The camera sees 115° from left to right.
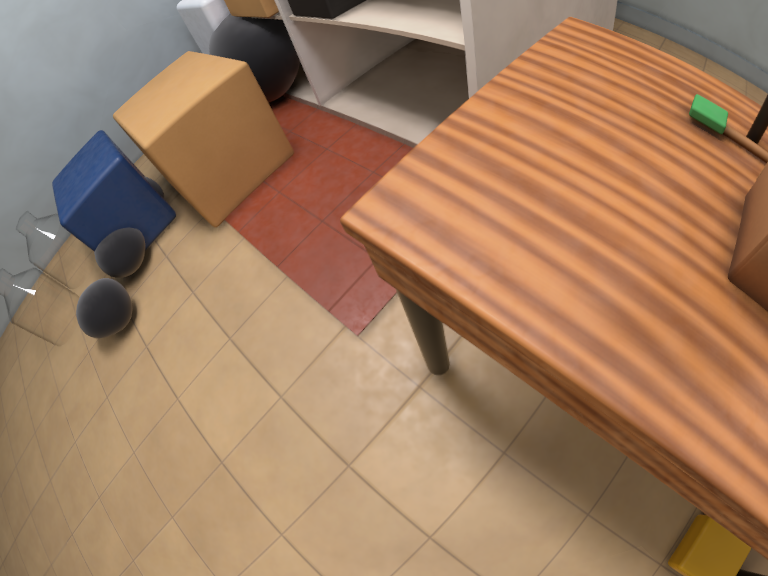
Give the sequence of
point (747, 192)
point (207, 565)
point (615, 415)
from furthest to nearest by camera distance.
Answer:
point (207, 565)
point (747, 192)
point (615, 415)

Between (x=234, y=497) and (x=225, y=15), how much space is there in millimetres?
2176

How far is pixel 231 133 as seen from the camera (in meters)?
1.378

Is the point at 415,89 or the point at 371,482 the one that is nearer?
the point at 371,482

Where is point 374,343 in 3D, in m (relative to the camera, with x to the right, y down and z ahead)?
(-0.030, 0.176, 1.205)

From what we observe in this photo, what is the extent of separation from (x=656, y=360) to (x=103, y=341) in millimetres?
2003

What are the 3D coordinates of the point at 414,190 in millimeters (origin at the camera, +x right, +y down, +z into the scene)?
(41, -130, 496)

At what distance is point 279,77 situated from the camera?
66.99 inches

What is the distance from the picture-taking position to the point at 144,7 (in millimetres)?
1536

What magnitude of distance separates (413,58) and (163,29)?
1.587 metres

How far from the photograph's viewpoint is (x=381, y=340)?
3.954 ft

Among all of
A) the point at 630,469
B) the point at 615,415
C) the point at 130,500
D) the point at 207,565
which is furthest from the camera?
the point at 130,500

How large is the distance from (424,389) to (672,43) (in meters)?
2.718

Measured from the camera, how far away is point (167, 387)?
1290 millimetres

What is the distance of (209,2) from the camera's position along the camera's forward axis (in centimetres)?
140.2

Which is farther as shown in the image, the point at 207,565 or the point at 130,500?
the point at 130,500

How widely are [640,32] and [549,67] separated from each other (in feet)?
7.474

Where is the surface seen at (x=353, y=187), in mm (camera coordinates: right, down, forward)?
(-124, -408, 1510)

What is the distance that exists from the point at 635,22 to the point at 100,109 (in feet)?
11.732

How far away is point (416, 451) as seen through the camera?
102.7cm

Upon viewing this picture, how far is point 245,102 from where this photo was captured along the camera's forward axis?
1.339 m

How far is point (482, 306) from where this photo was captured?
40.4cm

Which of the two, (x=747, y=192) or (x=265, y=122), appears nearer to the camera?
(x=747, y=192)
